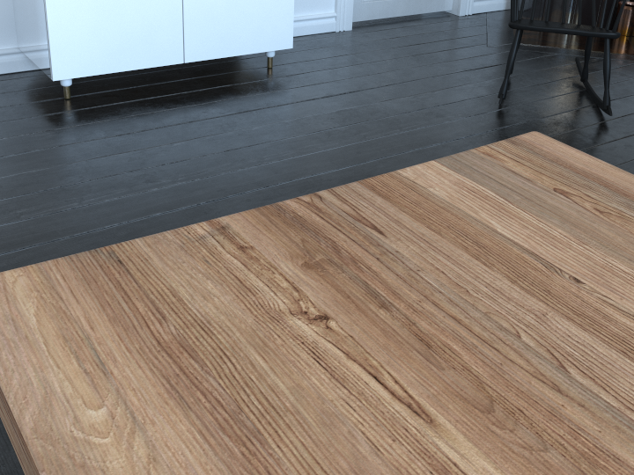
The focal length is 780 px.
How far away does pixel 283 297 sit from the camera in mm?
957

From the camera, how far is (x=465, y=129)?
336 centimetres

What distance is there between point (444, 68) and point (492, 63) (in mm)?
320

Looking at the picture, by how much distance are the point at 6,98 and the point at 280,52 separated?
4.81ft

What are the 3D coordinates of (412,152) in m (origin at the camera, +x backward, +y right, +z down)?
(-3.12, 0.39, -0.34)

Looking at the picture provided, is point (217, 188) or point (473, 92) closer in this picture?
point (217, 188)

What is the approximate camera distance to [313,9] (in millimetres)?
4533

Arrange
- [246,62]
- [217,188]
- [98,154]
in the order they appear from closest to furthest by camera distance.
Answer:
[217,188] → [98,154] → [246,62]

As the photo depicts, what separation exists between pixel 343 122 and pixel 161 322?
101 inches

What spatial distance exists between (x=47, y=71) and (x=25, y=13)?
1.08 feet

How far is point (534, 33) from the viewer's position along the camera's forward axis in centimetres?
486

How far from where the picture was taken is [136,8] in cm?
336

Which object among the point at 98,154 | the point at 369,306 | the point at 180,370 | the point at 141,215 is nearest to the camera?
the point at 180,370

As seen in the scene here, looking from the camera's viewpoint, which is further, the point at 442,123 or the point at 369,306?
the point at 442,123

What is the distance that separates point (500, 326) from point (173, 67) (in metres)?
3.30

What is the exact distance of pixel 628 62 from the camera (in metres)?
4.40

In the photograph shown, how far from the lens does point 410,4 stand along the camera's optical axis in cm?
500

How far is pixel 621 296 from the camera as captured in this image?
985 mm

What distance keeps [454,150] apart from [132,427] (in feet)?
8.38

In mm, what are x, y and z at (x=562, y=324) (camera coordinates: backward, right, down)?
(-932, 293, 103)

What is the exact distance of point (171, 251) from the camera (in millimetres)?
1040

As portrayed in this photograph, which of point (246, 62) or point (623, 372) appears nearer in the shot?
point (623, 372)

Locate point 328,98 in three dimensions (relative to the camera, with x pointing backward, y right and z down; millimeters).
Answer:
(-3635, 51, -661)
